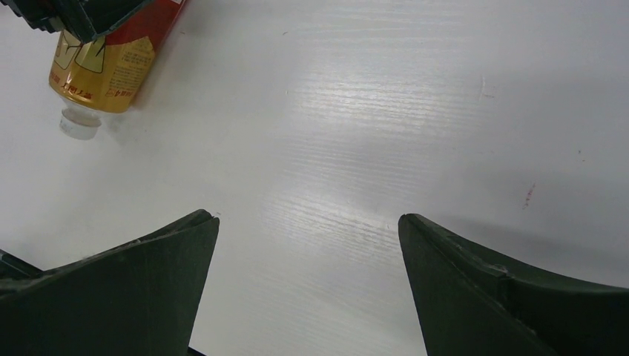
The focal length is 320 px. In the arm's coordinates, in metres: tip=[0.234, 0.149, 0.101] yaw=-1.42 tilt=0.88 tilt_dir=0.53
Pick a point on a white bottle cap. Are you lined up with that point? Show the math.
White bottle cap: pixel (79, 125)
Going straight down, the gripper lands at: (360, 192)
Offset right in the image ≈ -0.274 m
Offset up in the image ≈ 0.054 m
Image right, in the arm's axes = (cos(yaw), sin(yaw)) = (cos(-1.42), sin(-1.42)) = (0.150, -0.989)
Image up, in the arm's axes = (-sin(yaw), cos(yaw)) = (0.989, 0.150)
Move = offset right * image right + offset up * image up = -0.274 * (0.150, -0.989) + 0.054 * (0.989, 0.150) = (0.012, 0.279) m
Goal = tip + move = (0.234, 0.149) + (0.012, 0.279) = (0.246, 0.428) m
Length of the move = sqrt(0.012^2 + 0.279^2) = 0.279 m
Lined up (within 0.02 m)? 0.279 >= 0.02, so no
